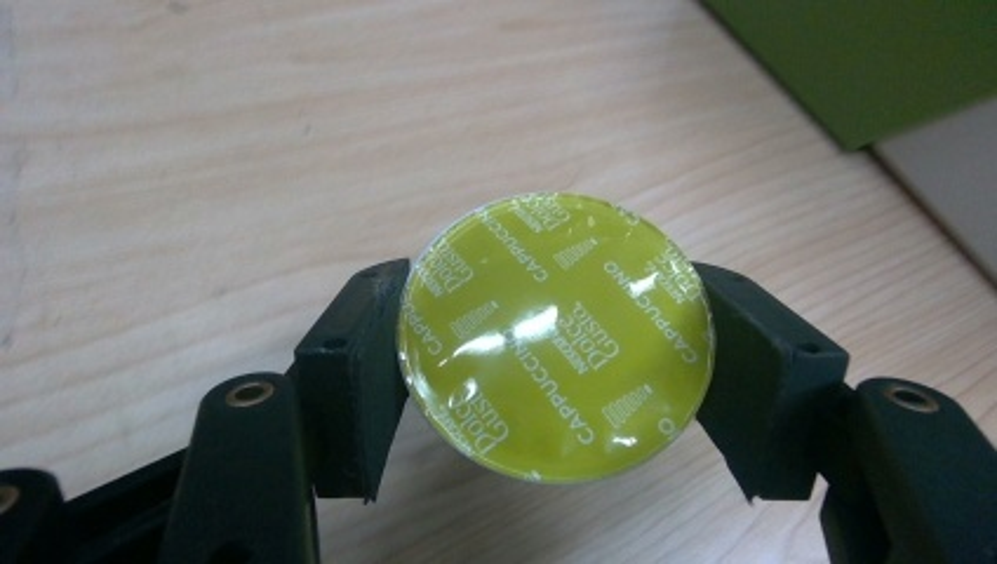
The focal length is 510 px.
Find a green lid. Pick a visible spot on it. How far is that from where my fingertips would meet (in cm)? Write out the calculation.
Where the fingertips would meet: pixel (542, 316), depth ≈ 11.4 cm
Green lid: pixel (556, 330), depth ≈ 8.3 cm
Ahead = object depth − fingertip depth = 8.3 − 11.4 = -3.1 cm
Right of the fingertips ≈ 0.0 cm
Down from the fingertips ≈ 0.0 cm
Distance = √(ahead² + right² + down²) = √((-3.1)² + 0.0² + 0.0²) = 3.1 cm
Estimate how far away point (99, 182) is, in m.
0.166
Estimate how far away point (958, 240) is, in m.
0.193
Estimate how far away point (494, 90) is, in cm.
20.8
